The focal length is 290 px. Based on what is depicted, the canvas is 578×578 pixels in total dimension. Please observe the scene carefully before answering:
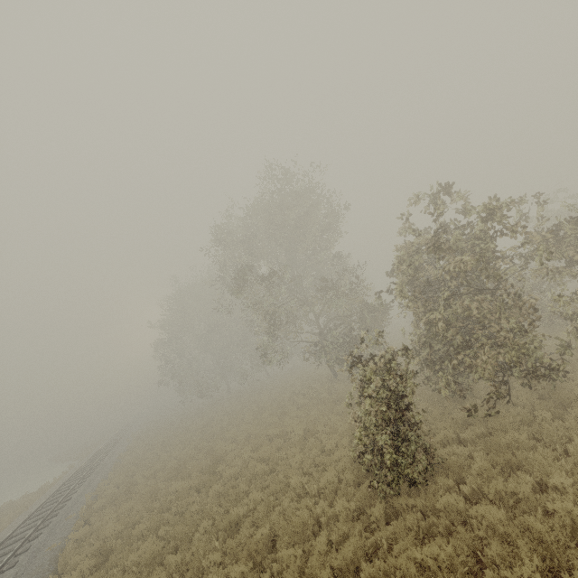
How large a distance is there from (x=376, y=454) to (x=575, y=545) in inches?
137

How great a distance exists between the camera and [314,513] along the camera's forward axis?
793cm

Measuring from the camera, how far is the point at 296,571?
6000mm

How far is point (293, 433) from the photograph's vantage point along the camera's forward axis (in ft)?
46.2

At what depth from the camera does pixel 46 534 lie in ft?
44.2

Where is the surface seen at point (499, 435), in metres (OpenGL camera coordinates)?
(5.76, -4.01, -7.89)

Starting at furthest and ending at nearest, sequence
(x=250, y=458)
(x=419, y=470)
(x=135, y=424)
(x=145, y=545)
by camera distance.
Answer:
(x=135, y=424), (x=250, y=458), (x=145, y=545), (x=419, y=470)

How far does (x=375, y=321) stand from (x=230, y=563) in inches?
606

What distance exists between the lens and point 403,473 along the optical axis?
6.81m

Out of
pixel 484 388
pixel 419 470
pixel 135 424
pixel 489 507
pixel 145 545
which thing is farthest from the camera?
pixel 135 424

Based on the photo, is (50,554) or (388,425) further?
(50,554)

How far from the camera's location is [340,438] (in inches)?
476

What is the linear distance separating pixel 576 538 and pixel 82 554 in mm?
14805

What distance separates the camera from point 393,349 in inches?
340

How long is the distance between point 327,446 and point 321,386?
1084cm

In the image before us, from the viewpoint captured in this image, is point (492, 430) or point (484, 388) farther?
point (484, 388)

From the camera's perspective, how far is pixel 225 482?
12469 millimetres

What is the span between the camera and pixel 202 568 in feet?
25.1

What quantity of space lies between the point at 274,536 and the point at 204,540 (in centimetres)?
293

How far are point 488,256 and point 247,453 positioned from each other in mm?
12989

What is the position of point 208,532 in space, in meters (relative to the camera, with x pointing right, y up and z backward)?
(-2.56, -7.71, -9.16)

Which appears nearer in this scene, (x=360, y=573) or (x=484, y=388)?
(x=360, y=573)
